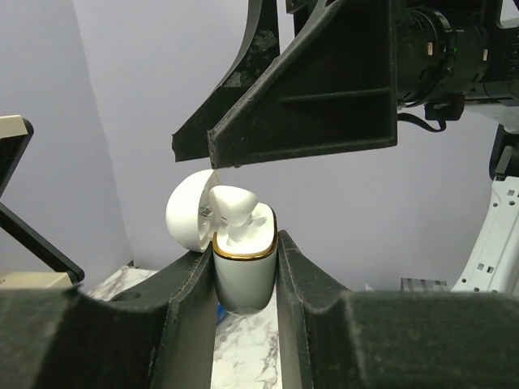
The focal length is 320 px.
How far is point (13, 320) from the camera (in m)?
0.032
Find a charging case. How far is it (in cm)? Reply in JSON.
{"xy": [246, 249], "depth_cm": 10.3}
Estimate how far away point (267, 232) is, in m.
0.114
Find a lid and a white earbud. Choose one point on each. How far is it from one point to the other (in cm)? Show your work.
Lid: pixel (191, 223), depth ≈ 10.1 cm
White earbud: pixel (231, 203), depth ≈ 11.4 cm
Gap in the image plane ≈ 1.3 cm
Depth gap = 11.4 - 10.1 = 1.3 cm
Straight-line distance = √(gap in the image plane² + depth gap²) = √(1.3² + 1.3²) = 1.8 cm
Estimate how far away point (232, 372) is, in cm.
52.7
